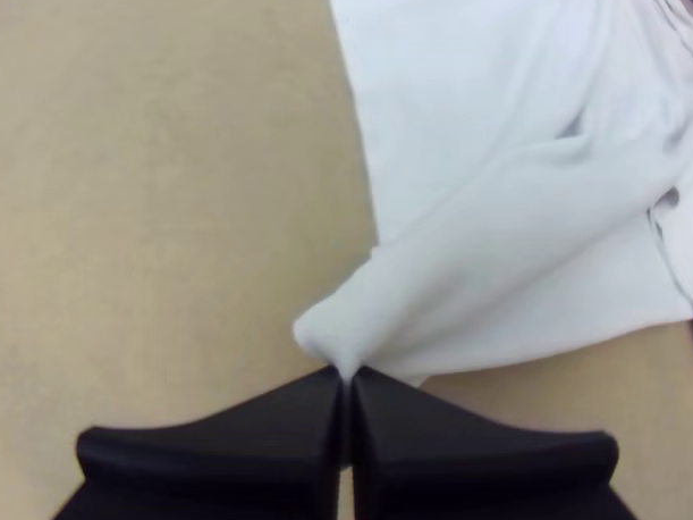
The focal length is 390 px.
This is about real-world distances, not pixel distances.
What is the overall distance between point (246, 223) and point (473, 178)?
0.112 meters

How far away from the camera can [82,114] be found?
0.189 m

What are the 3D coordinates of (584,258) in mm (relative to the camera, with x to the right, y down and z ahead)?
(127, -2, 182)

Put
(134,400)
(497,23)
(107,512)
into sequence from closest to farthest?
1. (107,512)
2. (134,400)
3. (497,23)

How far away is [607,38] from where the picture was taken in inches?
8.70

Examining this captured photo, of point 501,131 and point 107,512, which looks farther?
point 501,131

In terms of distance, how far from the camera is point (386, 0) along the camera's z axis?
21.8 centimetres

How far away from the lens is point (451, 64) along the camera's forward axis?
0.209m

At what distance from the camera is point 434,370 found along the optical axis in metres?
0.155

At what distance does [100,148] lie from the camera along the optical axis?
185 mm

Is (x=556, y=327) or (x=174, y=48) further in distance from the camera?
(x=174, y=48)

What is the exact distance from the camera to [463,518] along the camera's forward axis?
4.0cm

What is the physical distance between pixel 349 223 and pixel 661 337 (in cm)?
21.1

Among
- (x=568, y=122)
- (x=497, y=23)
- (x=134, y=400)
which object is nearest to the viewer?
(x=134, y=400)

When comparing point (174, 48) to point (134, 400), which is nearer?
point (134, 400)

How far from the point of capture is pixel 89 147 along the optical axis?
0.606 feet

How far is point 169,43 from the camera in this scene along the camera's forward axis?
7.93 inches

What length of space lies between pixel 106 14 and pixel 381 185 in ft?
0.801

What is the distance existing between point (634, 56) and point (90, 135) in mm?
400

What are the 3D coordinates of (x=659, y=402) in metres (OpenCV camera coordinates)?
(0.202, 0.090, 0.179)

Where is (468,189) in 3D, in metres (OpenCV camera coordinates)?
(0.058, -0.034, 0.177)

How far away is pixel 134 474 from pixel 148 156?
0.186 m

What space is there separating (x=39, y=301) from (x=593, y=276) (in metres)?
0.302
